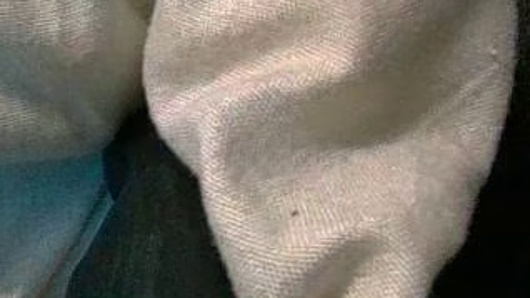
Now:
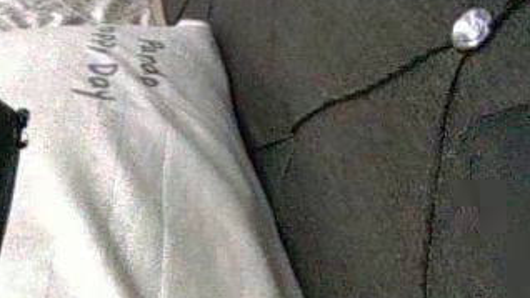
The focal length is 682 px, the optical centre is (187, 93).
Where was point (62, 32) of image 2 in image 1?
out of view
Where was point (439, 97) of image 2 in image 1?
out of view
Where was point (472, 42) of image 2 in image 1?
out of view
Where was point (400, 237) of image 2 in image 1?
out of view
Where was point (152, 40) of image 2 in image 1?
out of view
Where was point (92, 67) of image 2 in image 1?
out of view
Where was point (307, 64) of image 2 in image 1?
out of view
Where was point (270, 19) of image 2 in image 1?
out of view
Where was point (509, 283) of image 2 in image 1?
on the gripper
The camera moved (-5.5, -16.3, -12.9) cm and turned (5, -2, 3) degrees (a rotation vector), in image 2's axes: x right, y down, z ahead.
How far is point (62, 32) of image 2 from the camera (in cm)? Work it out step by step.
In image 1: out of view, so can't triangulate
Estimated depth ≈ 56.9 cm
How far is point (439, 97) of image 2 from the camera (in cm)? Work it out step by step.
In image 1: out of view, so can't triangulate
Estimated depth ≈ 29.1 cm
